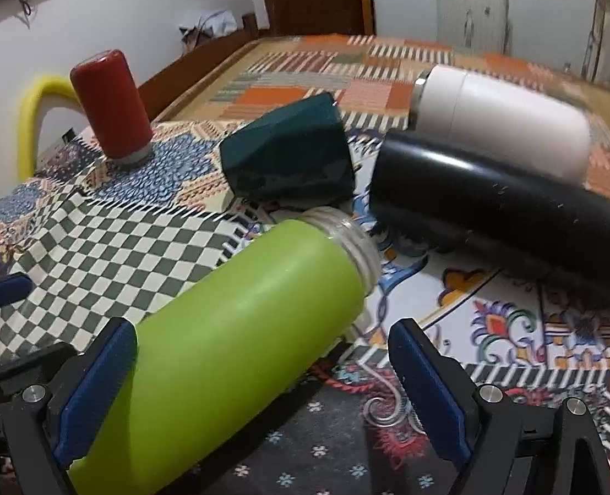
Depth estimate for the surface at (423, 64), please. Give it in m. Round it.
It's about 0.90 meters away.
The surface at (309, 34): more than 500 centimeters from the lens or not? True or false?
false
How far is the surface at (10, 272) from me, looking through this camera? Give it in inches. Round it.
Its depth is about 8 inches.
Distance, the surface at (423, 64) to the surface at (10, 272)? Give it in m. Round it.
Roughly 1.11 meters.
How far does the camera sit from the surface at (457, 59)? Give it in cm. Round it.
Roughly 94 centimeters.
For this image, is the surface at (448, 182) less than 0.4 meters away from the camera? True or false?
true
